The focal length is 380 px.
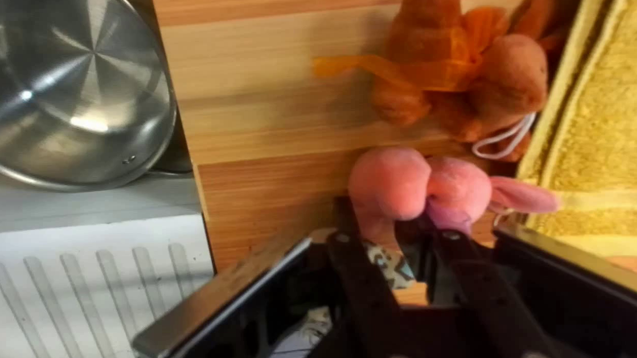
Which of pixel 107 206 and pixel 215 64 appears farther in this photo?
pixel 107 206

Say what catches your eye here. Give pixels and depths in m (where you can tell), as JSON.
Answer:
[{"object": "yellow cloth", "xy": [605, 124]}, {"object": "steel pot", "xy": [82, 99], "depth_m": 0.222}, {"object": "pink toy", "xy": [393, 182]}]

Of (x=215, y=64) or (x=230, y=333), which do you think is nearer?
(x=230, y=333)

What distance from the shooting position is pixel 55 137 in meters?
0.22

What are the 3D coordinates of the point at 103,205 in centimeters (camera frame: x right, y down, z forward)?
(-11.4, 1.4, 20.0)

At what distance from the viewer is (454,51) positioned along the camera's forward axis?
0.447 feet

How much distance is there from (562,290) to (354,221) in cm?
7.1

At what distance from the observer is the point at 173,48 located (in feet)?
0.51

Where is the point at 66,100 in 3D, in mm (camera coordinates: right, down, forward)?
(-148, -46, 222)

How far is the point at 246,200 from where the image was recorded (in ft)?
0.60

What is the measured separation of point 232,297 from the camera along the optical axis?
9.5 cm

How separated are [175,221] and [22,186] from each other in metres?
0.11

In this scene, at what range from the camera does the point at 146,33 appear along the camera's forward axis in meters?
0.19

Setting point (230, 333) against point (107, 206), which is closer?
point (230, 333)

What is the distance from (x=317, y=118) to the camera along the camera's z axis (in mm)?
166

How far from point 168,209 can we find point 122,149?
0.192ft

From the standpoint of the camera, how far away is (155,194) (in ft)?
0.67

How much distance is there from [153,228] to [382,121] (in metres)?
0.12
